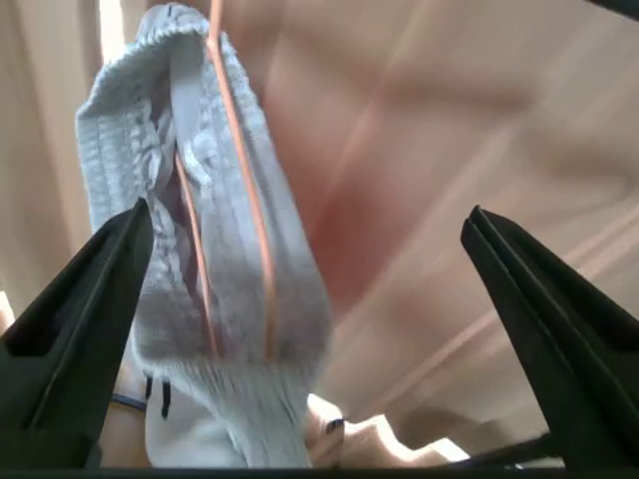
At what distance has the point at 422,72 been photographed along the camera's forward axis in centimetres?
39.9

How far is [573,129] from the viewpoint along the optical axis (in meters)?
0.445

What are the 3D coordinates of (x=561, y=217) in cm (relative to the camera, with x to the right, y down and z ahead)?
(28.9, -2.7, 55.2)

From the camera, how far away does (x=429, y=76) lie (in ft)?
1.315

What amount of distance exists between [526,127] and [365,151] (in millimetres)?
158

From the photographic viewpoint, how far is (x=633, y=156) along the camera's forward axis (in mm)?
467

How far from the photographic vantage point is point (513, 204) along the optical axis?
53.5 centimetres

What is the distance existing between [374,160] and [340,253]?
19.8 cm

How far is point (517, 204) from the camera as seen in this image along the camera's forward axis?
53.5cm

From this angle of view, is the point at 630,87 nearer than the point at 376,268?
Yes

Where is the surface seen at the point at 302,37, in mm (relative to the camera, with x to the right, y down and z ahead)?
(-16, -181, 389)

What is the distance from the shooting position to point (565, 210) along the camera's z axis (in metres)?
0.543

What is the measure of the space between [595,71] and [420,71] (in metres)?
0.146

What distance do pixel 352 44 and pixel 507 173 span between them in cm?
23.2

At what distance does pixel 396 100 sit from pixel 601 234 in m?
0.338

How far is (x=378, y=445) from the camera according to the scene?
113.2 centimetres

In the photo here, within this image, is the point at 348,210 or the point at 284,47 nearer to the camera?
the point at 284,47

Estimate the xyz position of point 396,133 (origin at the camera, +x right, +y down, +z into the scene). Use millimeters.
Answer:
(77, -110, 459)

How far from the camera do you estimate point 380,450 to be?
1.124 metres

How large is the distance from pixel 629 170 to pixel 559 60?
17.5cm
